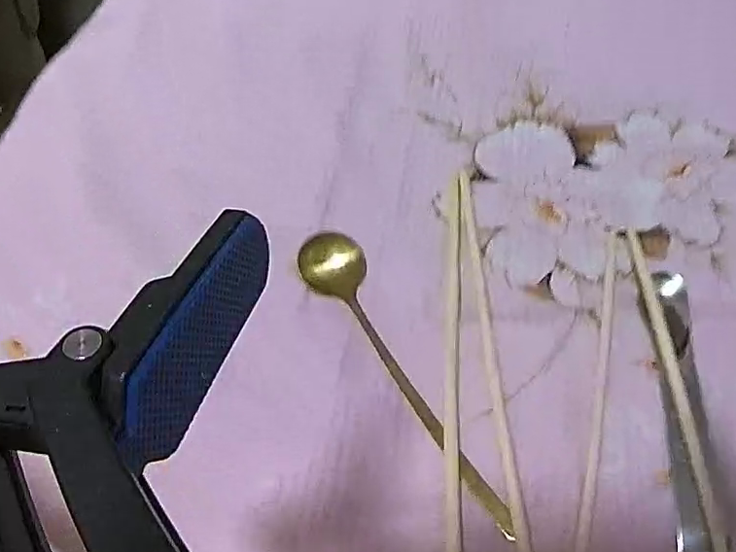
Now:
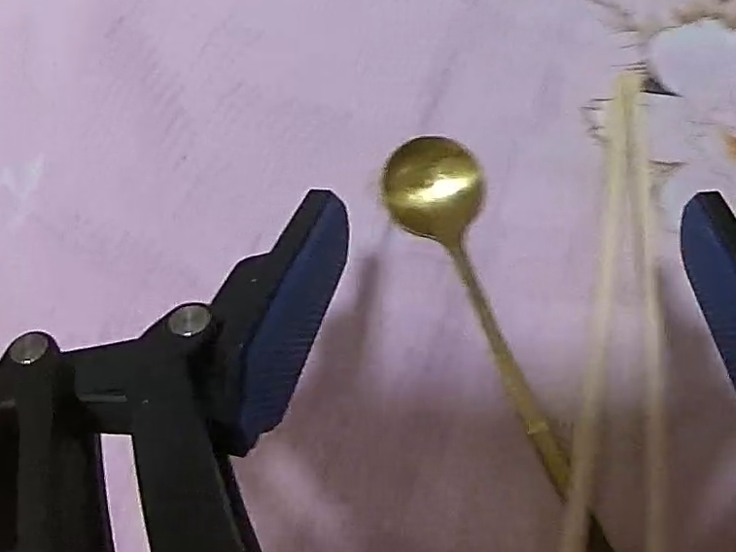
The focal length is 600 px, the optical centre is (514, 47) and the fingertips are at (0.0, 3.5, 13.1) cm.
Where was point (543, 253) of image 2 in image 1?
[408, 298]
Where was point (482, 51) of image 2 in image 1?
[355, 170]
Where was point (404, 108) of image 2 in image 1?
[306, 217]
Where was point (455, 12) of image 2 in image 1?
[334, 146]
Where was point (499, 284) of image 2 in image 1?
[381, 320]
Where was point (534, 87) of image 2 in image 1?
[393, 191]
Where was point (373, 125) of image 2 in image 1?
[287, 230]
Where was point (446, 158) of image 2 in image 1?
[337, 242]
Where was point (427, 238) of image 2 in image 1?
[330, 297]
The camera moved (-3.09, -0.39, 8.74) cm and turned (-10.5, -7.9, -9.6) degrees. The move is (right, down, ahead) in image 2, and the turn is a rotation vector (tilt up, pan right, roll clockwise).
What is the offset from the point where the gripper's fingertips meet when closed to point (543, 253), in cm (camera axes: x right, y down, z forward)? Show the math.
Same point in image 1: (408, 298)
Lens distortion: too large to triangulate
Estimated depth ≈ 15.7 cm
Right of the camera ≈ 0.8 cm
Down from the camera ≈ 5.6 cm
From the fingertips = (right, down, depth) - fingertips = (0.8, 5.6, 15.7) - (0.0, 3.5, 13.1) = (0.8, 2.1, 2.6) cm
Between the fingers? no
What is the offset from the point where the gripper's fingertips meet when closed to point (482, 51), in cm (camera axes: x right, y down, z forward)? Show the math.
Same point in image 1: (355, 170)
Lens distortion: too large to triangulate
Estimated depth ≈ 20.1 cm
Right of the camera = (x - centre x) × depth / focal length = (482 - 514) × 20.1 / 600 = -1.1 cm
Down from the camera = (y - centre y) × depth / focal length = (51 - 47) × 20.1 / 600 = 0.1 cm
From the fingertips = (right, down, depth) - fingertips = (-1.1, 0.1, 20.1) - (0.0, 3.5, 13.1) = (-1.1, -3.4, 7.0) cm
Between the fingers? no
